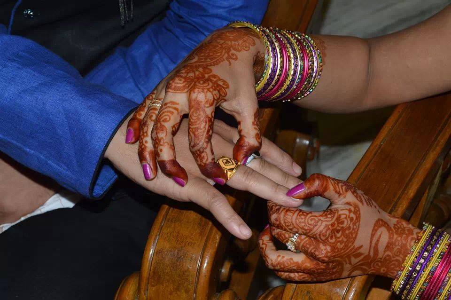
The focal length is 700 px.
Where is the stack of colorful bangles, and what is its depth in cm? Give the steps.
Location: (286, 63)
Edges: (269, 27), (302, 97)
Apparent span = sqrt((302 - 269)^2 + (97 - 27)^2) = 77 px
True span ≈ 6.8 cm
Distance = focal length * true span / apparent span = 700 * 6.8 / 77 = 61.8 cm
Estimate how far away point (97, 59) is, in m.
0.742
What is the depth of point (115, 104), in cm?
59.8
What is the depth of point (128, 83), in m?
0.720
